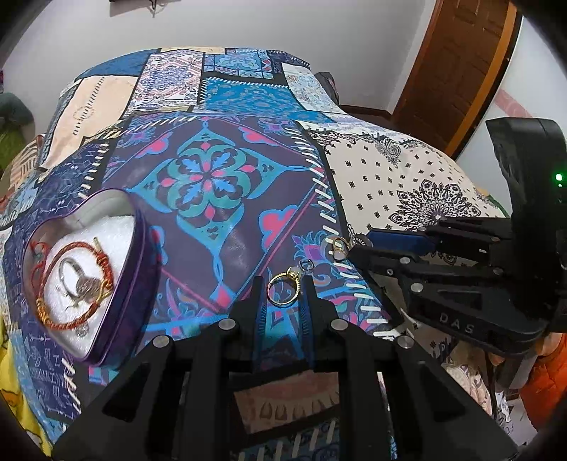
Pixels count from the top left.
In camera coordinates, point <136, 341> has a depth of 9 cm.
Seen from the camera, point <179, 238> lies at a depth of 13 cm.
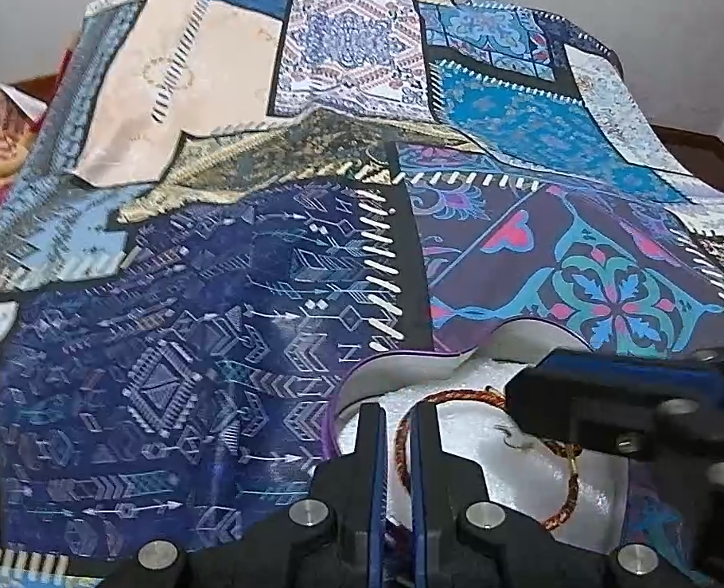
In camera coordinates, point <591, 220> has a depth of 25 cm.
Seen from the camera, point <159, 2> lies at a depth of 44 cm.
